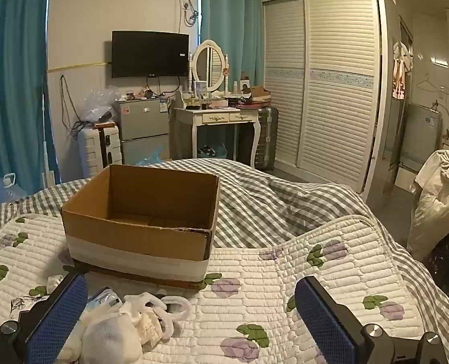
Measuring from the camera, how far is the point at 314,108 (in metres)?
2.322

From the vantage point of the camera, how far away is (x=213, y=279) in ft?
1.237

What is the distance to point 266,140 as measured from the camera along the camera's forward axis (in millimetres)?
2572

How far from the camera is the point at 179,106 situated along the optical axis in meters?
2.176

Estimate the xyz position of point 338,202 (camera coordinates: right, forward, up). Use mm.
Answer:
(225, 456, -36)

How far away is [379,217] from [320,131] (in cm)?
100.1

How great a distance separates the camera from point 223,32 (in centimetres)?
227.3

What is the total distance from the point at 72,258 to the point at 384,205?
2.615 meters

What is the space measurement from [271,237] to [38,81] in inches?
84.56

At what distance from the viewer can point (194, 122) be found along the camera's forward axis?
6.674ft

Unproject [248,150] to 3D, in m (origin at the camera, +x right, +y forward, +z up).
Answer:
(0.249, 2.612, 0.329)

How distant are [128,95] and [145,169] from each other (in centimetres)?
166.3

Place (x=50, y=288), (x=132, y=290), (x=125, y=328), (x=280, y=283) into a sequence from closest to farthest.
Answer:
(x=125, y=328), (x=50, y=288), (x=132, y=290), (x=280, y=283)

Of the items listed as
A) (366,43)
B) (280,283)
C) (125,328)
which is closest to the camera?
(125,328)

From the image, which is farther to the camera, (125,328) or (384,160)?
(384,160)

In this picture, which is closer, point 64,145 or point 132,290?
point 132,290

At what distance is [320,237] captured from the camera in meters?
0.412

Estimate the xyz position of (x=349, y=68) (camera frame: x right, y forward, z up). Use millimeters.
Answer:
(1148, 1886, 1032)

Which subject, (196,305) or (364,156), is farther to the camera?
(364,156)

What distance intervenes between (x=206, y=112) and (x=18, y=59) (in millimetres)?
1707

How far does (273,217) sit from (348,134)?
1.948m

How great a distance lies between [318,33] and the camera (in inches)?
79.28

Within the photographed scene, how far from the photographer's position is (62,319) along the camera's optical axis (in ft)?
0.212
